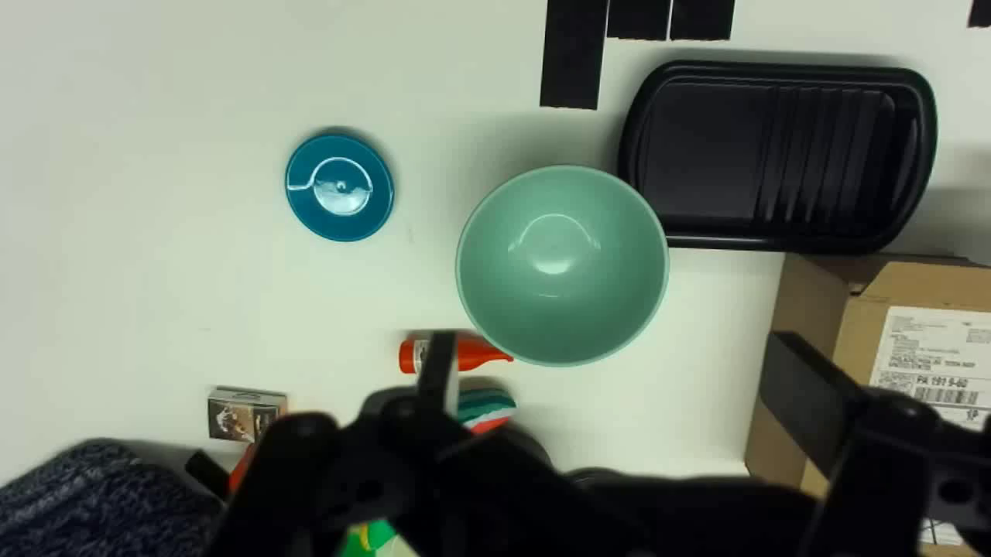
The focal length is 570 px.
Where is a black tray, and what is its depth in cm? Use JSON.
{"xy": [775, 155], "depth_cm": 48.8}
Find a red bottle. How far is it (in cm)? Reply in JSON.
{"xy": [471, 353], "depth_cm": 54.2}
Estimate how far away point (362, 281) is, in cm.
54.8
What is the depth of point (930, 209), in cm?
50.3
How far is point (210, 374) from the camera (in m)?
0.59
